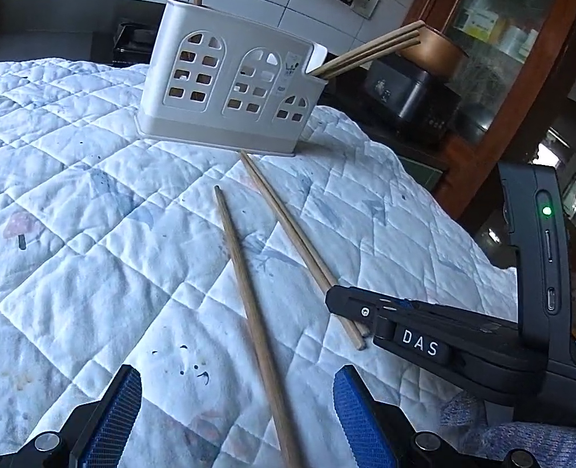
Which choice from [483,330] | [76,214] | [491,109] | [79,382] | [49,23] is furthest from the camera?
[491,109]

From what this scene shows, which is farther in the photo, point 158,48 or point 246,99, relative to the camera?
point 246,99

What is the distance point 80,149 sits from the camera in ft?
0.885

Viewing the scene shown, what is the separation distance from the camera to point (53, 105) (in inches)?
12.58

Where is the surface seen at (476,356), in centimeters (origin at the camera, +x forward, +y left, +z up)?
(12.1, -7.7, -4.6)

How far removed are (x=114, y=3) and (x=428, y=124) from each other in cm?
103.1

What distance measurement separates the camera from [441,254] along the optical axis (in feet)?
1.357

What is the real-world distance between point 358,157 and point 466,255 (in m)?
0.228

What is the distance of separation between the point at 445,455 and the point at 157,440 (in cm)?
11.7

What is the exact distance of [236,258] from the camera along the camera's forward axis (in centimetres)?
23.4

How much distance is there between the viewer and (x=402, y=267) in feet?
1.114

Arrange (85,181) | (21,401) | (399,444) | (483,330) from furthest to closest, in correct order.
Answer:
(85,181) > (483,330) > (21,401) > (399,444)

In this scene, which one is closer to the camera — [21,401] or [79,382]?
[21,401]

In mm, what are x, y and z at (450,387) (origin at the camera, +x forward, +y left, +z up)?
(231, -129, -111)

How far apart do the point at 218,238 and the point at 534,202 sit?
199 millimetres

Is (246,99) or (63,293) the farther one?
(246,99)

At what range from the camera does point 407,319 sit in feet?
0.480

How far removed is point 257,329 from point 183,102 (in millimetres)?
242

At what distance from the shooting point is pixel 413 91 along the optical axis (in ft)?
3.245

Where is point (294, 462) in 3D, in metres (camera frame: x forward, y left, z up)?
(0.142, -0.006, -0.107)

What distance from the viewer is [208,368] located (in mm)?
165

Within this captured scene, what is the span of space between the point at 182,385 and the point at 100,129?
0.277 m

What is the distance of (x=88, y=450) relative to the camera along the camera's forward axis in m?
0.061
